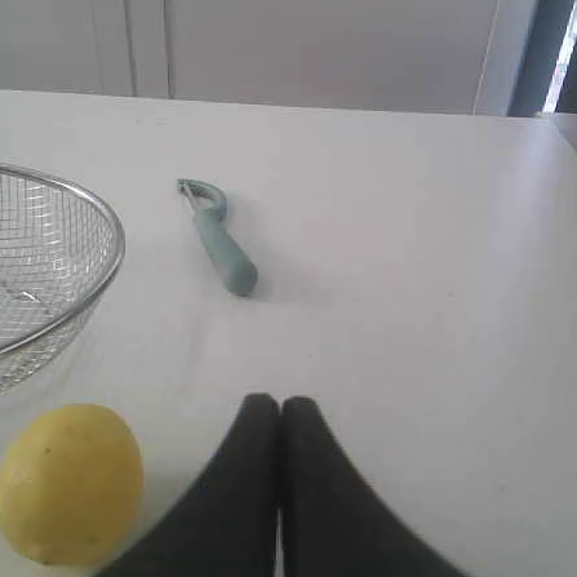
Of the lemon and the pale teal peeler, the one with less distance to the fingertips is the lemon.
